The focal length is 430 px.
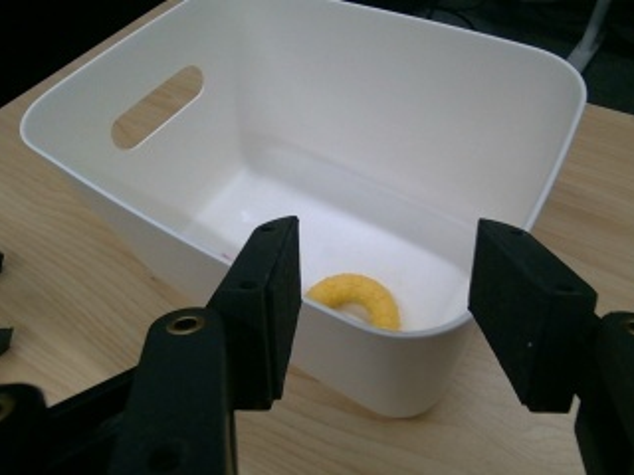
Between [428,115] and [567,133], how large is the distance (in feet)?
0.398

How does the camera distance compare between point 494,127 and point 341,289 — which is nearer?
point 494,127

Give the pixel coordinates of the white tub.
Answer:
(545, 149)

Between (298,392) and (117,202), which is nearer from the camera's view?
(117,202)

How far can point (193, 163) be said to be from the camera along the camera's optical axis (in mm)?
355

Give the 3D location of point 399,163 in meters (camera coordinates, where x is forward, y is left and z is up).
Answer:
(0.336, -0.065, 0.059)

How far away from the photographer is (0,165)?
1.517 ft

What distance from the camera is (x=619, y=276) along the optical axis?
28.6 cm

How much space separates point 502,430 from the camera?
24.5 centimetres

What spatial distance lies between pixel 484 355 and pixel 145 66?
0.952 ft

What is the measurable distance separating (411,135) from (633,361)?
0.271 metres

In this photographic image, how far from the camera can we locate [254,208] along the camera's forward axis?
1.228 feet

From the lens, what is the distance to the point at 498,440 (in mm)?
243

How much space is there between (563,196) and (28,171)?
0.500 m

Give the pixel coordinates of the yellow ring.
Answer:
[357,297]

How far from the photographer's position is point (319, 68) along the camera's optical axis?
318 millimetres

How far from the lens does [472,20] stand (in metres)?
1.606

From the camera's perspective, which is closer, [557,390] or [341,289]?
[557,390]

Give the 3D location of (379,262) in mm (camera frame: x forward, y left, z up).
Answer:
(325, -48, -19)
